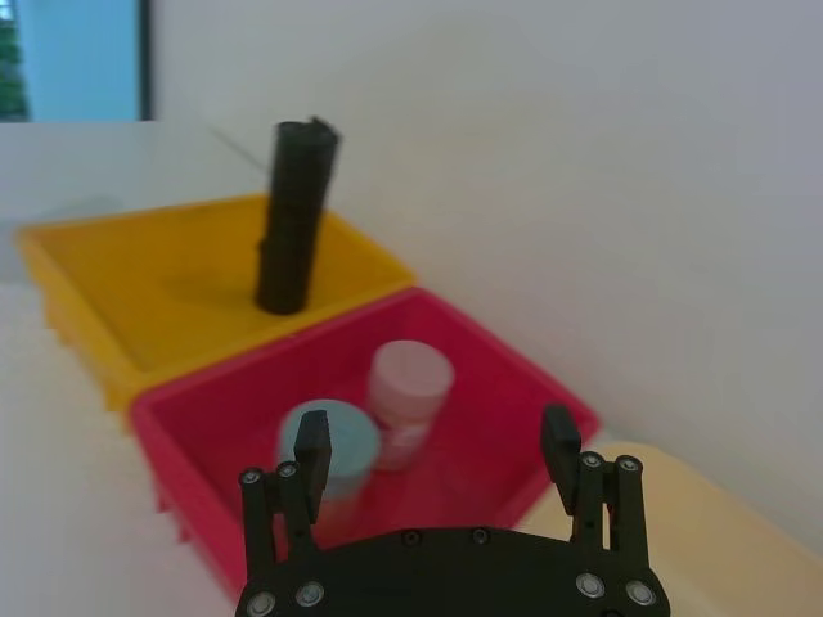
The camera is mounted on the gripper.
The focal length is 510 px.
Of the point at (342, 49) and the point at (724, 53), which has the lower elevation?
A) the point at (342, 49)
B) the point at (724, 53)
A
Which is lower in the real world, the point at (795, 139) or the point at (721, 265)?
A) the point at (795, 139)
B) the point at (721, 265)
B
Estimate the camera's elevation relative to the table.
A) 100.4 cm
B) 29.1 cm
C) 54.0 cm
B
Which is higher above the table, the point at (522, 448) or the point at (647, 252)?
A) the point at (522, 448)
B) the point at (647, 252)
B
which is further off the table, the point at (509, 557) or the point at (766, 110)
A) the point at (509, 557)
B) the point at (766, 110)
B
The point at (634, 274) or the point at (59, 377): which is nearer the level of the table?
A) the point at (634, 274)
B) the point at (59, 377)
B
